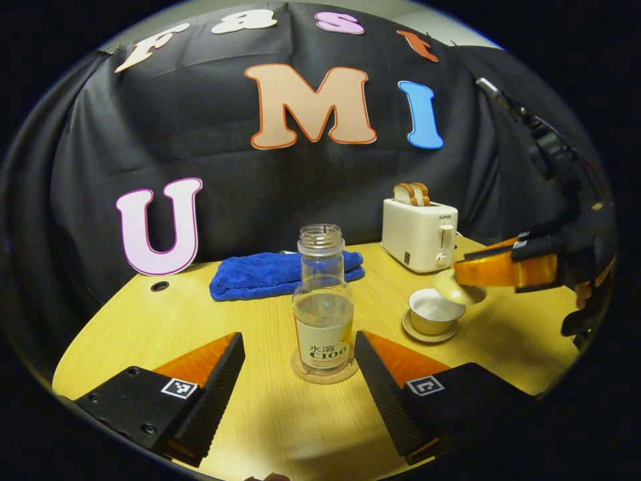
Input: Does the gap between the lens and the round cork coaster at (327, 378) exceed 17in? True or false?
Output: false
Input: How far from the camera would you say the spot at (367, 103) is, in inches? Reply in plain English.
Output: The camera is 19in from the spot at (367, 103).
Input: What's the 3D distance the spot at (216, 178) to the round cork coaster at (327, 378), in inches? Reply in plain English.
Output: Around 21in.
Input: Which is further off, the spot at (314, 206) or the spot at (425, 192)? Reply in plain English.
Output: That's the spot at (314, 206).
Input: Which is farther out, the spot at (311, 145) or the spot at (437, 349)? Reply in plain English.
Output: I think the spot at (311, 145).
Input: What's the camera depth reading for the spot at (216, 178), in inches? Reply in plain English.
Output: That's 19in.
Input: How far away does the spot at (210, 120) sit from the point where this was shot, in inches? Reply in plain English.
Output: Approximately 17in.
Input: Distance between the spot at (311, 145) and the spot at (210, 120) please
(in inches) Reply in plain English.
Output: Somewhere around 11in.
